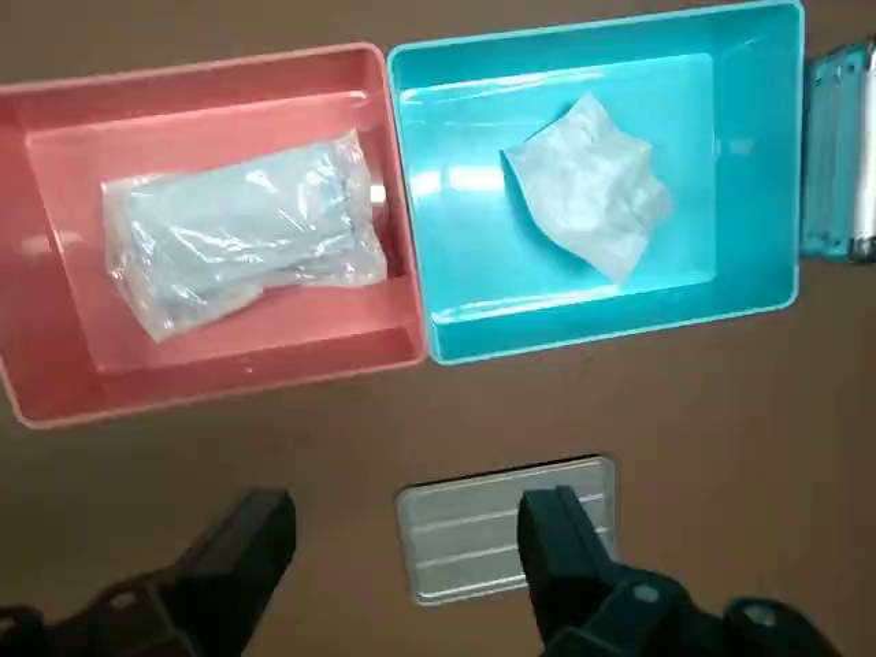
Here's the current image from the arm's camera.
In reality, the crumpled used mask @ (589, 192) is 5.5 inches wide.
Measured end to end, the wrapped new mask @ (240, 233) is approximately 9.2 inches.
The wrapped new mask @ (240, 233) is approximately 4.5 inches in width.
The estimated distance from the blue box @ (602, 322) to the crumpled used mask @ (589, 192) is 5.0 inches.
